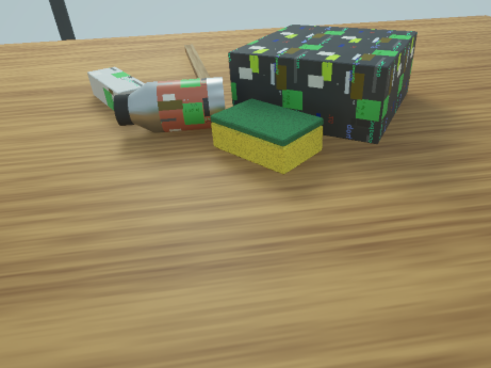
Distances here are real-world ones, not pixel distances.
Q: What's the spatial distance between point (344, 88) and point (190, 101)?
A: about 0.143 metres
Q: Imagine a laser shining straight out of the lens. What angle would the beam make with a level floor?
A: about 32°
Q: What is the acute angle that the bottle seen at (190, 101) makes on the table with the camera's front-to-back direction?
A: about 88°
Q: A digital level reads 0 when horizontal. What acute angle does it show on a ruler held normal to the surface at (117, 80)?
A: about 90°
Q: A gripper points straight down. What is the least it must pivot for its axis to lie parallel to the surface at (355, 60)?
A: about 88°
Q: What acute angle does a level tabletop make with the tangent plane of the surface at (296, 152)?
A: about 90°
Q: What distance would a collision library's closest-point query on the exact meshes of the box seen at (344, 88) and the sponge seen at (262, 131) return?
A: about 0.011 metres
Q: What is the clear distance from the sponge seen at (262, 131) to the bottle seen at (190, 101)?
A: about 0.009 metres
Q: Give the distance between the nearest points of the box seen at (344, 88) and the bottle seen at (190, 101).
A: about 0.008 metres
